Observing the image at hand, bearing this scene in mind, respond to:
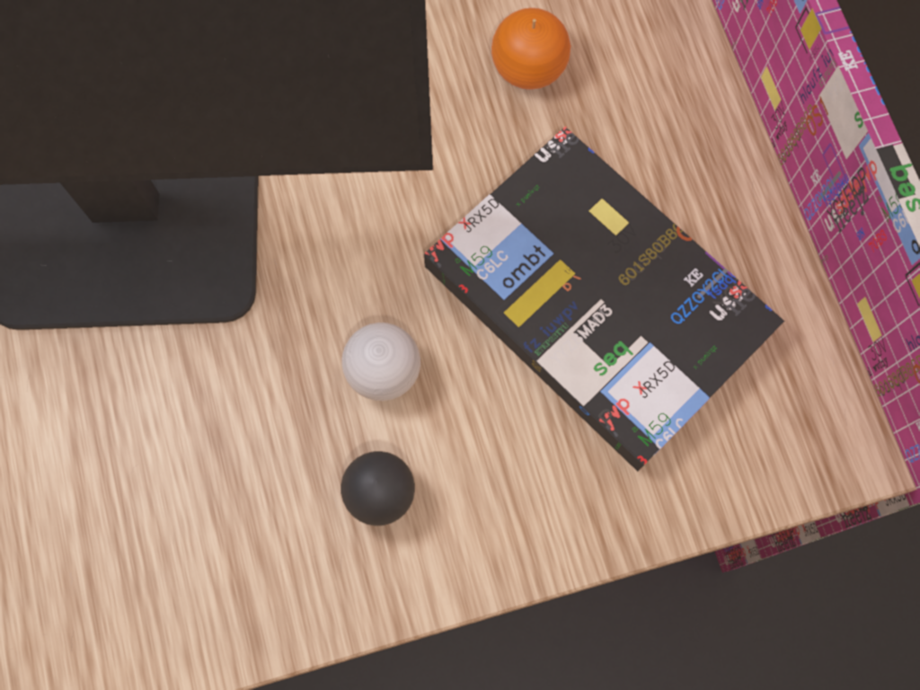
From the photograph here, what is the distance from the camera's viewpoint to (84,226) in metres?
0.878

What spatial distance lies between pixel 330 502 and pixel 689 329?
0.316m

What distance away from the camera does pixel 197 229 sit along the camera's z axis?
87.8 cm

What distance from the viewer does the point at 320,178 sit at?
2.964ft

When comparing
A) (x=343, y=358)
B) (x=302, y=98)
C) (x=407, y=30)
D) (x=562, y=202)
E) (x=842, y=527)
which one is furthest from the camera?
(x=842, y=527)

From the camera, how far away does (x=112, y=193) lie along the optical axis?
82.8cm

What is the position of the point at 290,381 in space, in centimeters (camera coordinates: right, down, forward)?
(-13.8, 3.0, 85.0)

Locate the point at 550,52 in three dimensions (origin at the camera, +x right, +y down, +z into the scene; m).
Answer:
(0.076, -0.246, 0.877)

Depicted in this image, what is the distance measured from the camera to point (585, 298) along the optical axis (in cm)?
84.1

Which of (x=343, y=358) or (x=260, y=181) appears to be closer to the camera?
(x=343, y=358)

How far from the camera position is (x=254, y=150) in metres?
0.749

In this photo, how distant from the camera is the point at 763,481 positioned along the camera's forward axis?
2.712ft

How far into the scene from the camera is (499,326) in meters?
0.835

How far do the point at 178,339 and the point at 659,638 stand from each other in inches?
33.53

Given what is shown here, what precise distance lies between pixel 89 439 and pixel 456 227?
341mm

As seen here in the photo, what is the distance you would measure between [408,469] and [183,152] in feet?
0.933

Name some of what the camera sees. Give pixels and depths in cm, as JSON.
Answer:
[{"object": "ball", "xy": [377, 488], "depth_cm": 76.7}]
